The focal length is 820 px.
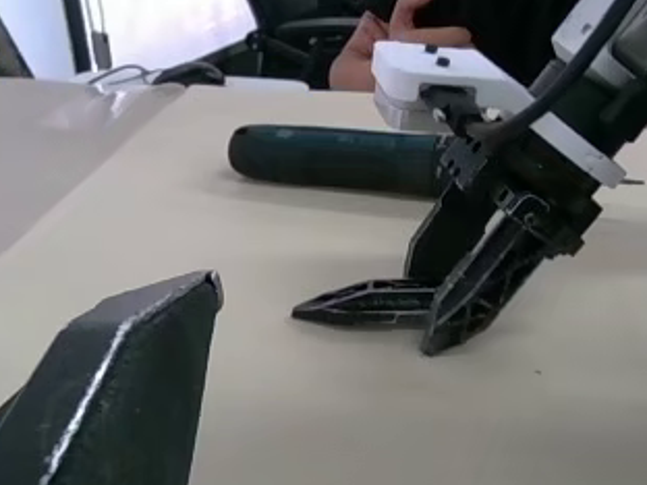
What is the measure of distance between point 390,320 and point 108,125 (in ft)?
1.21

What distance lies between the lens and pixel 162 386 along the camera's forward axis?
3.24 inches

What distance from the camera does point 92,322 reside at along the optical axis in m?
0.08

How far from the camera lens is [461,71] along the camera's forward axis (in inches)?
12.76

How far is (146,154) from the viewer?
1.966ft

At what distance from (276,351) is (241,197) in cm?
17.5

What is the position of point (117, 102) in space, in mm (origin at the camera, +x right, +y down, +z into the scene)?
(-173, -118, 713)

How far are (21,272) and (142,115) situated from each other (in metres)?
0.26

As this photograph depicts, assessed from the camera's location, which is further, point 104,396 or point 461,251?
point 461,251

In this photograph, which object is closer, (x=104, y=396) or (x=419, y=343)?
(x=104, y=396)

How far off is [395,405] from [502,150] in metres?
0.11

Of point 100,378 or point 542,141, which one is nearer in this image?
point 100,378

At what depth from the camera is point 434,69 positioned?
12.74 inches

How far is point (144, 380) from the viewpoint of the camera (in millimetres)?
78

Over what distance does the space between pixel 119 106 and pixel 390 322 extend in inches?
16.18

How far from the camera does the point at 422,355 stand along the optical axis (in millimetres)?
359

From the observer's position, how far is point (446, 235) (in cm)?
37.7

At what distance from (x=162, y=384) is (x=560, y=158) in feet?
0.87

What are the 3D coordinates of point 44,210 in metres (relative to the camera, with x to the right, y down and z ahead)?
(-0.169, -0.020, 0.518)

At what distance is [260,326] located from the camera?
0.39 m

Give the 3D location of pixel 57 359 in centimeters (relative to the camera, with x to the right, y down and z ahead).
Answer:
(-2.3, 1.0, 7.5)
